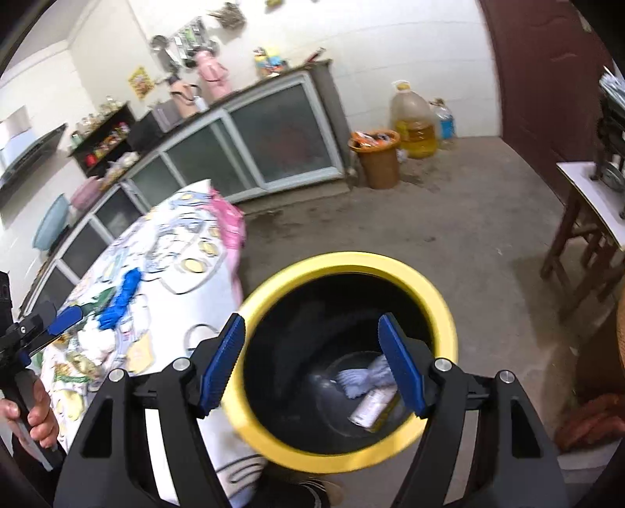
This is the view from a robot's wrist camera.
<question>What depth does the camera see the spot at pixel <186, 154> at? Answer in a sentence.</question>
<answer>Relative to the camera, the spot at pixel <186, 154> sits at a depth of 1266 mm.</answer>
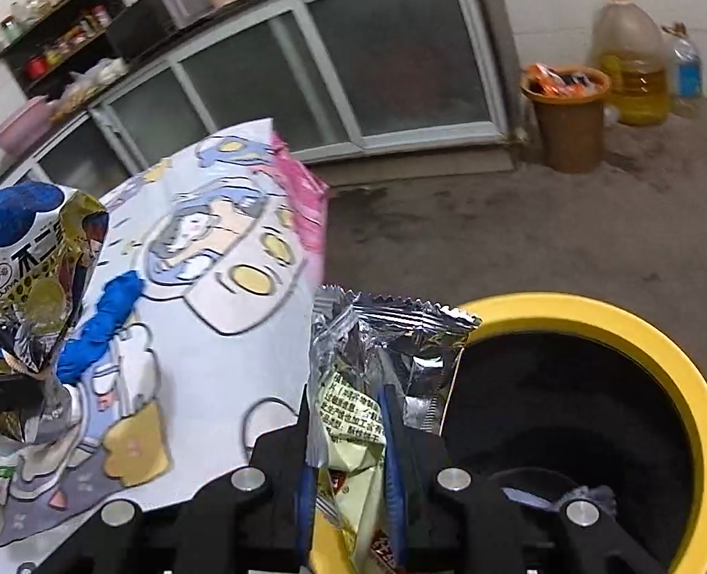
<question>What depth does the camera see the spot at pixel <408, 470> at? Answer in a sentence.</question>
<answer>Relative to the camera, the spot at pixel <408, 470> sits at a depth of 82 mm.</answer>
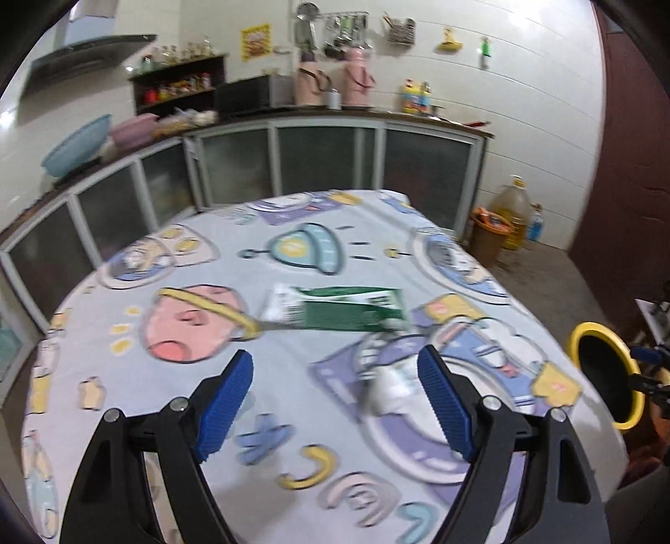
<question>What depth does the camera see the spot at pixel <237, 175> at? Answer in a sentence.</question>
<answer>Relative to the camera, the spot at pixel <237, 175> sits at a depth of 1431 mm.</answer>
